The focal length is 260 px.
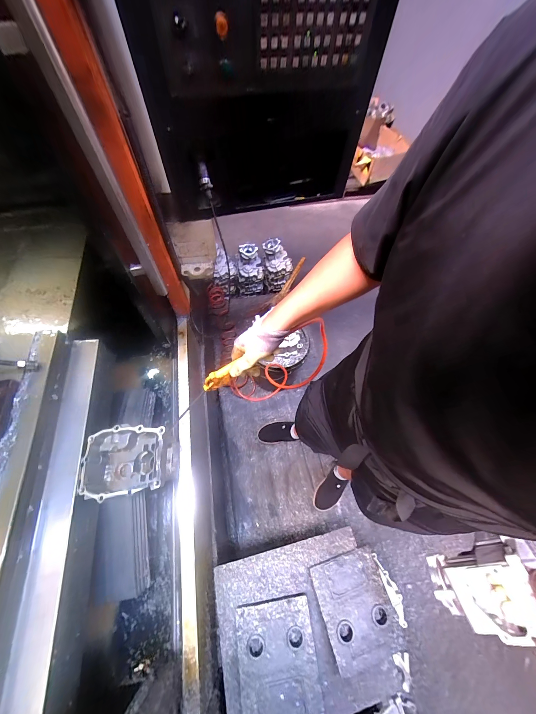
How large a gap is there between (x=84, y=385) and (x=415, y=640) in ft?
5.553

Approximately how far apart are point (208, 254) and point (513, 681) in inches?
83.71

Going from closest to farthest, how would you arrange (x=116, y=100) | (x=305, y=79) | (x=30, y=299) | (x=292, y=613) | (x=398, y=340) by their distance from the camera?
1. (x=398, y=340)
2. (x=116, y=100)
3. (x=305, y=79)
4. (x=292, y=613)
5. (x=30, y=299)

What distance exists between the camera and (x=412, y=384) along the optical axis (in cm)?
27.1

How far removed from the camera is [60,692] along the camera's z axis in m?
0.564

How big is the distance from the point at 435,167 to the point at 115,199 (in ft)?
1.885

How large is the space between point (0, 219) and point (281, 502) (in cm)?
174.8

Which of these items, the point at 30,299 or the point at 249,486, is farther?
the point at 249,486

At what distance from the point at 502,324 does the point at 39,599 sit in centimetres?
97.9

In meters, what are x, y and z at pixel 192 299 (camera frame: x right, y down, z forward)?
(-0.503, -0.386, 1.718)

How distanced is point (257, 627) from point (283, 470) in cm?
62.0

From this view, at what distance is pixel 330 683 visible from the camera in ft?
2.271

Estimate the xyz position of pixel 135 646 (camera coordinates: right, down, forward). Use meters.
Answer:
(-0.405, 0.884, 0.781)

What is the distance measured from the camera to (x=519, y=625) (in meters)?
0.486

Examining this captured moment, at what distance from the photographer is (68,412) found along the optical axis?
2.477 ft

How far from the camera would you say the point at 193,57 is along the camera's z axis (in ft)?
1.532

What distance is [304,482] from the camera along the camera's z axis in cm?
129.0

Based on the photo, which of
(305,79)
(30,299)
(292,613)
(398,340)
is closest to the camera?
(398,340)

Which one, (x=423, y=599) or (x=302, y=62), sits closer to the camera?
(x=302, y=62)

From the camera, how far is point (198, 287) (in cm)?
167.1

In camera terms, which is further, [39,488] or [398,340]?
[39,488]

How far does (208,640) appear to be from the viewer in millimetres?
731

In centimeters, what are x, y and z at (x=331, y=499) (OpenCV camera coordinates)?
(30.0, 67.2, 120.7)
